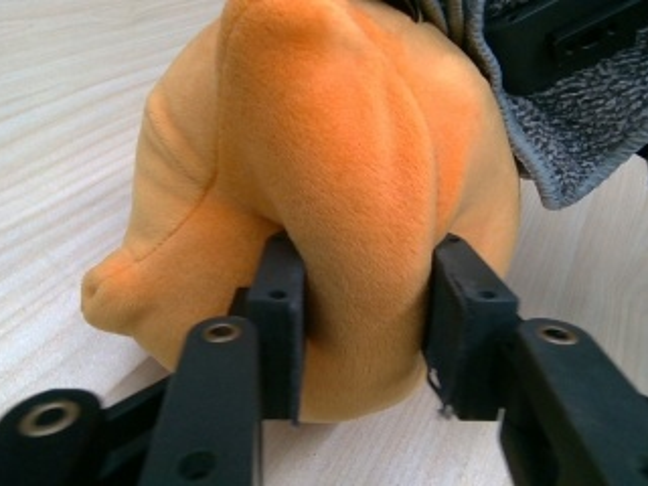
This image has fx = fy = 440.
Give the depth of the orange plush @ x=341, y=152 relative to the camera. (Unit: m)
Approximately 0.080 meters.
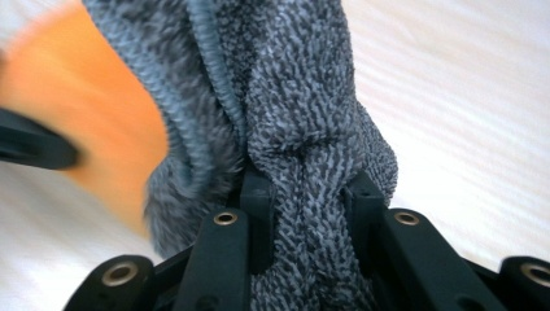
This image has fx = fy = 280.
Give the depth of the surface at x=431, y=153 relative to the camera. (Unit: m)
Approximately 0.210 meters.
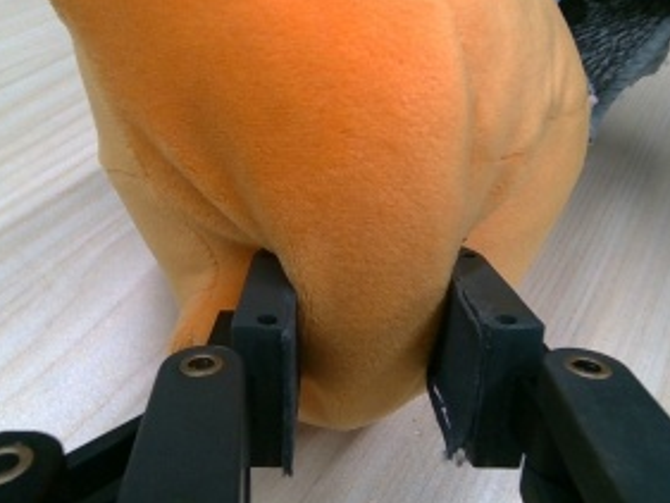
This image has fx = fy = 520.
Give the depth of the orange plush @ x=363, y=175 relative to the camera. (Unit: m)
Approximately 0.075 meters.
